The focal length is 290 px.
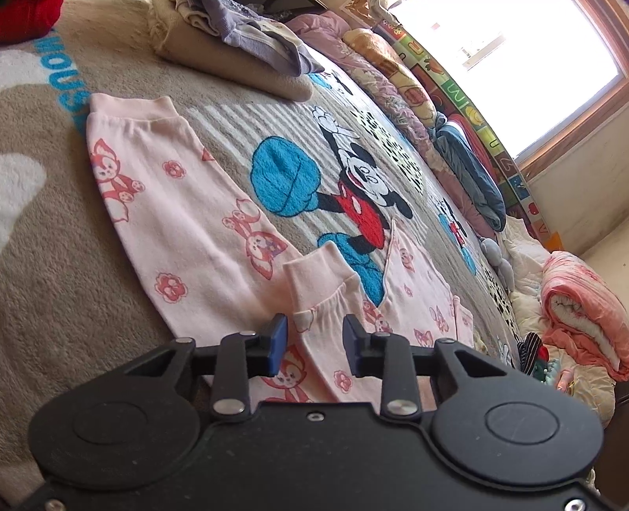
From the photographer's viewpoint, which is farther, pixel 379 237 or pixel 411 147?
pixel 411 147

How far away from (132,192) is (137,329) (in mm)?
73

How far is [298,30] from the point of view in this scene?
1065 mm

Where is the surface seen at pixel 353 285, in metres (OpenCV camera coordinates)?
(0.025, 0.021, 0.192)

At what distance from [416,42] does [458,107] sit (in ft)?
1.456

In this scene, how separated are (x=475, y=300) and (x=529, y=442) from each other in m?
0.549

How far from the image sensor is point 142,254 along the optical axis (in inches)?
4.71

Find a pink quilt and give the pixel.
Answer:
(582,307)

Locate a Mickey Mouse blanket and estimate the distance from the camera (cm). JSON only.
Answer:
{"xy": [354, 189], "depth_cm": 35.8}

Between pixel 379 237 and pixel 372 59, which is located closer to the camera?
pixel 379 237

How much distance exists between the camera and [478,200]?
1.180 metres

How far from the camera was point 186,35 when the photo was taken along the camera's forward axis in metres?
0.211

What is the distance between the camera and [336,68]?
96.6 centimetres

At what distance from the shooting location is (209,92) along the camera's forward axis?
246mm

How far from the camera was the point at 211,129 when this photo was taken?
21.7cm

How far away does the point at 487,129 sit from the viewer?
53.44 inches

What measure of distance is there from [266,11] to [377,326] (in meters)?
1.844

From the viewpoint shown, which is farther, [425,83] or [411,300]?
[425,83]

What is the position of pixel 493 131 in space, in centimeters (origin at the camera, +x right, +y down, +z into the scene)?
(101.7, -69.7, 135.0)
